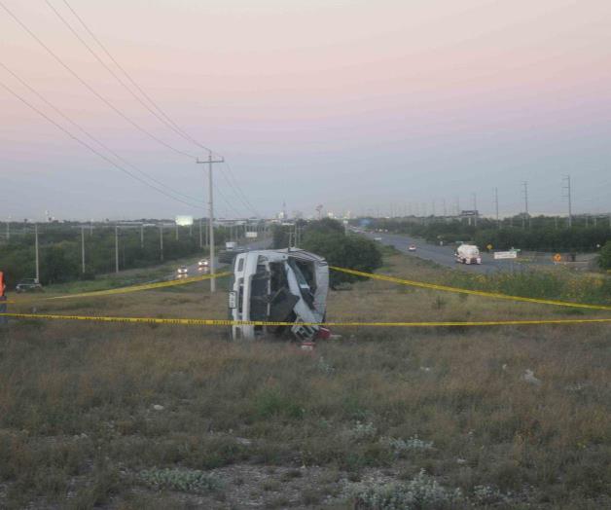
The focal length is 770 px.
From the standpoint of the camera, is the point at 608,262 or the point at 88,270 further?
the point at 88,270

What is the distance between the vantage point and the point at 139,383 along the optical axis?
1051 cm

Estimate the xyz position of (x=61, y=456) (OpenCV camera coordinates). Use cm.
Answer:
(-220, 182, 699)

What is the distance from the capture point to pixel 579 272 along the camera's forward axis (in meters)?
45.2

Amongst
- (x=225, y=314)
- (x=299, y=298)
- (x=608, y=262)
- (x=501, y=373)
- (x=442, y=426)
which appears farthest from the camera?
(x=608, y=262)

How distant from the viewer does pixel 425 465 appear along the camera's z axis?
23.4 ft

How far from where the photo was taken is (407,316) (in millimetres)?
22375

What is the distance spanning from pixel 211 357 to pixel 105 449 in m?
5.32

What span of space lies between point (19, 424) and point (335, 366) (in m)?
5.96

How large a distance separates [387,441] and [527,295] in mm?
24866

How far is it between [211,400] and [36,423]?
7.45 feet

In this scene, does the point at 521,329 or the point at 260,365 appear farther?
the point at 521,329

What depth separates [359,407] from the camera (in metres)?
9.38

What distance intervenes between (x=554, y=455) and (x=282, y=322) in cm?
965

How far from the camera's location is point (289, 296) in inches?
658

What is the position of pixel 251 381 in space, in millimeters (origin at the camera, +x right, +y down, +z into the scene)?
(-763, 1780, 10930)

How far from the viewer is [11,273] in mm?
53875

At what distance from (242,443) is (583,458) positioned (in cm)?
331

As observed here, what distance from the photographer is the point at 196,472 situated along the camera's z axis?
22.0 ft

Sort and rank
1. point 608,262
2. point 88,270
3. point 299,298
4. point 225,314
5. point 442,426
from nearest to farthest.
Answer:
point 442,426 < point 299,298 < point 225,314 < point 608,262 < point 88,270

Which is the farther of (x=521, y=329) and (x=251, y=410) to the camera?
(x=521, y=329)

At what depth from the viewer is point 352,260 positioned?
2149 inches

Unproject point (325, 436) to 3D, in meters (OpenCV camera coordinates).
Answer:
(0.21, 1.89, 8.08)
